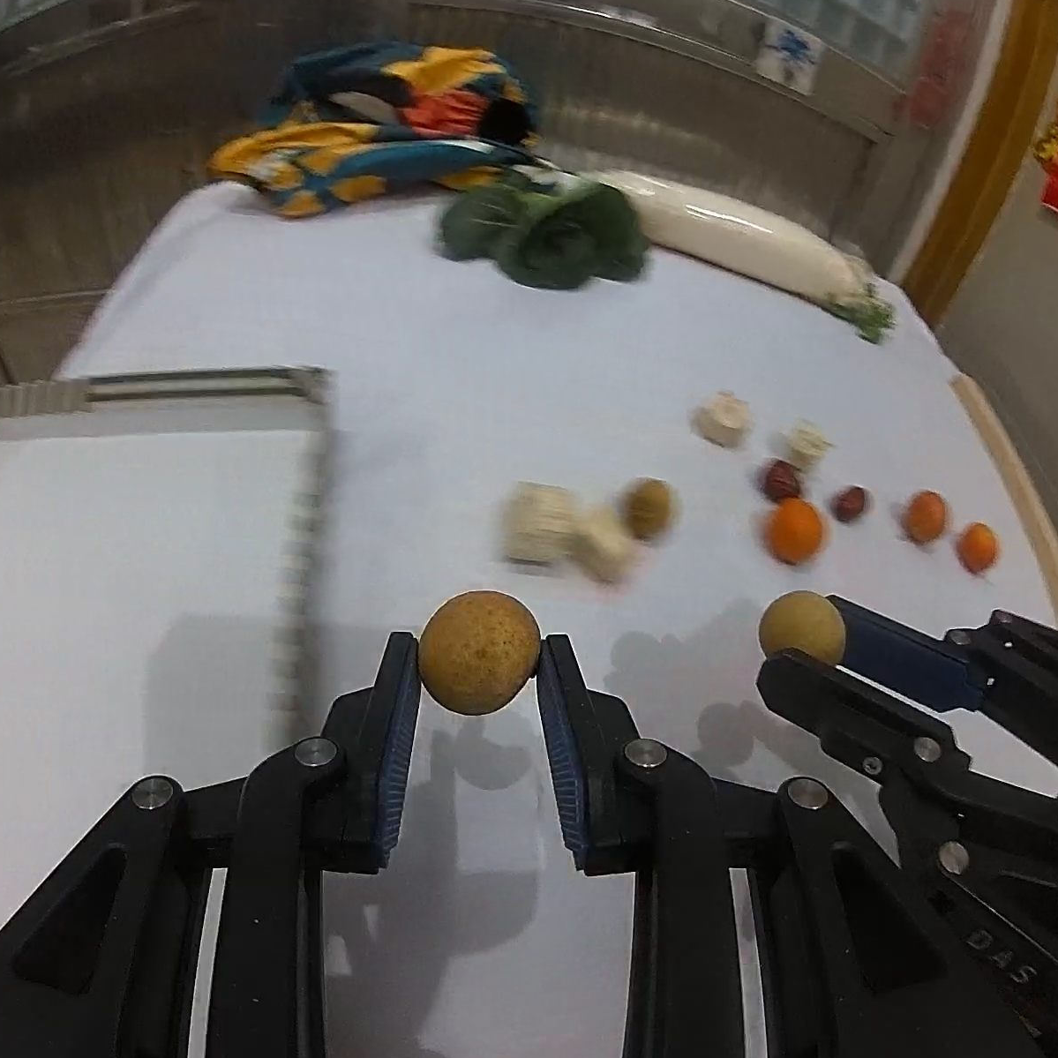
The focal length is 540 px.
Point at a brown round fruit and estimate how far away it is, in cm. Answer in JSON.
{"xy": [480, 646], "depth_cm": 10.9}
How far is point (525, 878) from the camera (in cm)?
14.7
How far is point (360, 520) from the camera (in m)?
0.222
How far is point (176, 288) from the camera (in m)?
0.317
